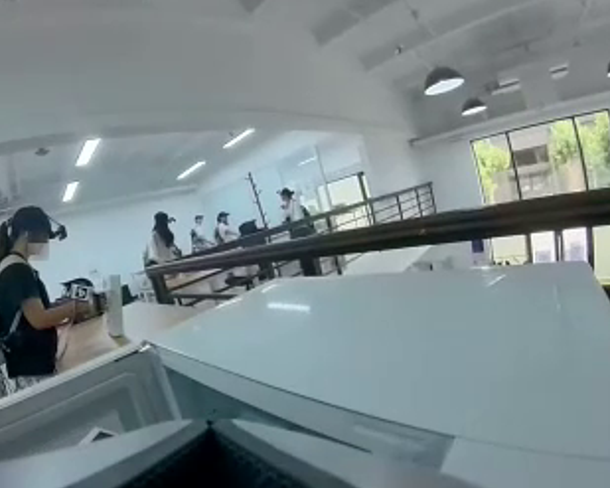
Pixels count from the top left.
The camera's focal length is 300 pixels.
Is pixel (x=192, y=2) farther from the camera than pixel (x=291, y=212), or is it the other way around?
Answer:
The more distant is pixel (x=291, y=212).
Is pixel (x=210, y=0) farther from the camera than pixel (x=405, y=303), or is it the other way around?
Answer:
The more distant is pixel (x=210, y=0).
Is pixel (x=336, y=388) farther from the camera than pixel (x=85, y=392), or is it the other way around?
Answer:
The more distant is pixel (x=85, y=392).
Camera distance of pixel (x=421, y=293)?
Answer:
12.8 inches.
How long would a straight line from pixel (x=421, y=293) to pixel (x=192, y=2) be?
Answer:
About 150.7 inches, straight-line.
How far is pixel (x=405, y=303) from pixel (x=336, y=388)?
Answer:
About 5.9 inches.
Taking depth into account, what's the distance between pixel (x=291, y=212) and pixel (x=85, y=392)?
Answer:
roughly 197.9 inches
